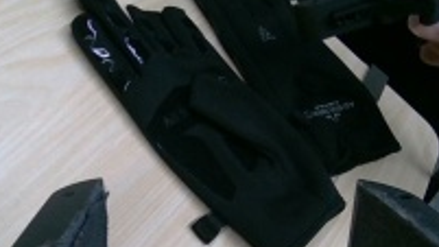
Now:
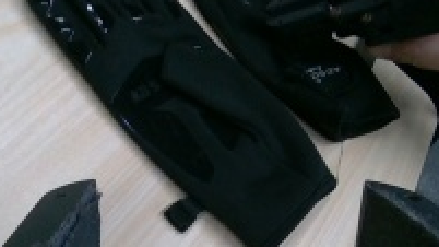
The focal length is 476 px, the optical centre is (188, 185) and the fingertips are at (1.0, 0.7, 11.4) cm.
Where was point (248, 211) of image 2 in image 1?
[266, 228]
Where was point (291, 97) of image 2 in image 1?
[304, 128]
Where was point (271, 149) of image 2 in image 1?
[286, 171]
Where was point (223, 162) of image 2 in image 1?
[244, 183]
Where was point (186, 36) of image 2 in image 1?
[211, 67]
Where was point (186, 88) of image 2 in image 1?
[211, 115]
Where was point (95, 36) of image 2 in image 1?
[132, 67]
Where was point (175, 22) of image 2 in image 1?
[202, 56]
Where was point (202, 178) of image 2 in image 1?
[224, 196]
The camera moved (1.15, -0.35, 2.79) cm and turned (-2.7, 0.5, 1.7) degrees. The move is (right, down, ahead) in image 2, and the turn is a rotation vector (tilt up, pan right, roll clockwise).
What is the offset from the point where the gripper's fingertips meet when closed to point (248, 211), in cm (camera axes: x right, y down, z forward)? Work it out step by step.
Same point in image 1: (266, 228)
Lens distortion: small
With the camera's turn undone = (266, 228) rotated by (2.7, -0.5, -1.7) degrees = (262, 203)
Disparity in x = 262 - 248 = 14 px
Pixels from centre = 262 - 188 = 74 px
Depth = (focal length × move right - pixels from centre × move ahead) / disparity = (476 × 1.15 - 74 × 2.79) / 14 = (547.4 - 206.46) / 14 = 340.94 / 14 = 24.4 cm
Right of the camera = (x - centre x) × depth / focal length = (248 - 188) × 24.4 / 476 = 3.1 cm
Down from the camera = (y - centre y) × depth / focal length = (211 - 185) × 24.4 / 476 = 1.3 cm
From the fingertips = (right, down, depth) - fingertips = (3.1, 1.3, 24.4) - (1.0, 0.7, 11.4) = (2.1, 0.6, 13.0) cm
Between the fingers? no
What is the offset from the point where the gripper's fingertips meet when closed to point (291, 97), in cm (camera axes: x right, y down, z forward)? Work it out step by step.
Same point in image 1: (304, 128)
Lens distortion: small
With the camera's turn undone = (304, 128) rotated by (2.7, -0.5, -1.7) degrees = (298, 102)
Disparity in x = 298 - 291 = 7 px, too small to triangulate
Estimated depth ≈ 29.8 cm
Right of the camera = (x - centre x) × depth / focal length = (291 - 188) × 29.8 / 476 = 6.4 cm
Down from the camera = (y - centre y) × depth / focal length = (97 - 185) × 29.8 / 476 = -5.5 cm
From the fingertips = (right, down, depth) - fingertips = (6.4, -5.5, 29.8) - (1.0, 0.7, 11.4) = (5.4, -6.2, 18.4) cm
Between the fingers? no
